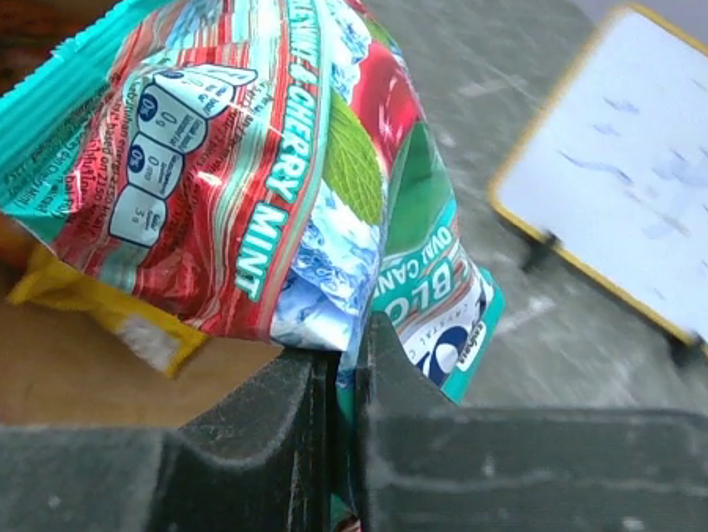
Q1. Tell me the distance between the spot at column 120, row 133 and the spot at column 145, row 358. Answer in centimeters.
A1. 35.5 centimetres

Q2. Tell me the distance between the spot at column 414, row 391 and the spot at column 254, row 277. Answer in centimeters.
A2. 3.2 centimetres

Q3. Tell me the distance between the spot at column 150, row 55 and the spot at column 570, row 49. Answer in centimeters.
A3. 66.4 centimetres

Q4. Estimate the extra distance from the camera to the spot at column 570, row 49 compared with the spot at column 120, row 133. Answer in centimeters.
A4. 57.6 centimetres

